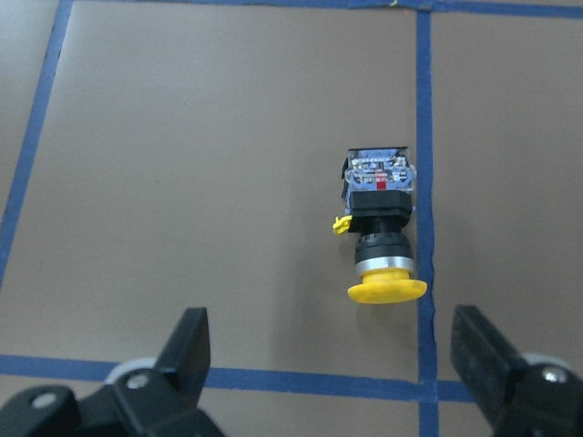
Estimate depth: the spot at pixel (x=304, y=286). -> 9.3 inches.
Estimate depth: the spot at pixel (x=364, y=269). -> 8.3 inches.
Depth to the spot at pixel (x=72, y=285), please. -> 9.3 inches.
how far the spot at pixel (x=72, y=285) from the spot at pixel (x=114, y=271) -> 0.9 inches.
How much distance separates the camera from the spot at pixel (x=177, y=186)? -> 10.0 inches.
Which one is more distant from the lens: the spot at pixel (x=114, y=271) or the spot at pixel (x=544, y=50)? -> The spot at pixel (x=544, y=50).
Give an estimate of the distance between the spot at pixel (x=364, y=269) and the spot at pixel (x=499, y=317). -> 3.2 inches.
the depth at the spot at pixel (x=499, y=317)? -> 9.0 inches.
